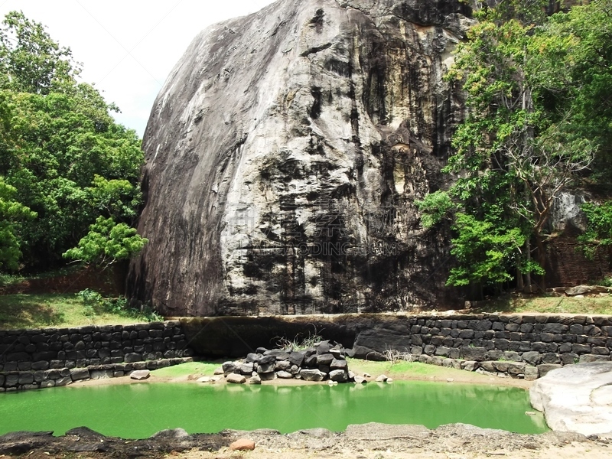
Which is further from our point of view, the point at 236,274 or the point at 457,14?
the point at 457,14

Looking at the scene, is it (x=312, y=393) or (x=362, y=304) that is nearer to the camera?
(x=312, y=393)

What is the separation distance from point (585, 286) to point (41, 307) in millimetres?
15475

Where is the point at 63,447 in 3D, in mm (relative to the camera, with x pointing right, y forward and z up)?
(-2767, 6184, -2496)

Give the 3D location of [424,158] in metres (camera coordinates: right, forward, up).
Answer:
(3.89, 17.69, 2.31)

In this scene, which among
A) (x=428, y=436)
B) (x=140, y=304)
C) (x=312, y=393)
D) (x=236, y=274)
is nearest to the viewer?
(x=428, y=436)

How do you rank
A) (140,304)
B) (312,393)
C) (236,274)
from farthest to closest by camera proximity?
(140,304) → (236,274) → (312,393)

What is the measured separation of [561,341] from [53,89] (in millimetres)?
25017

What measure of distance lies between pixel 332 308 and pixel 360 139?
5375 millimetres

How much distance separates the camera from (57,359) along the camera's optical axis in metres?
14.1

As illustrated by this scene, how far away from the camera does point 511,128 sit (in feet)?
51.1

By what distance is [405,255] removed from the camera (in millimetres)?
16438

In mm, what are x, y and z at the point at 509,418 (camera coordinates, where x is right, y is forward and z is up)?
(3320, 8812, -3084)

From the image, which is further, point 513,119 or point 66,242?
point 66,242

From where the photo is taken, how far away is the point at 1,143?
1714 cm

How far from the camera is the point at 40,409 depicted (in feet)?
35.2

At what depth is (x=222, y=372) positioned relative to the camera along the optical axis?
45.5 feet

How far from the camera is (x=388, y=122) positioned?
17844 millimetres

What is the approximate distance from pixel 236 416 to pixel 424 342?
7.21 meters

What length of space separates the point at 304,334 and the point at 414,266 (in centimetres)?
405

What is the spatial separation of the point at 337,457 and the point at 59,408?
7233mm

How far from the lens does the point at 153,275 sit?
18172 mm

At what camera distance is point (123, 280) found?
1998 cm
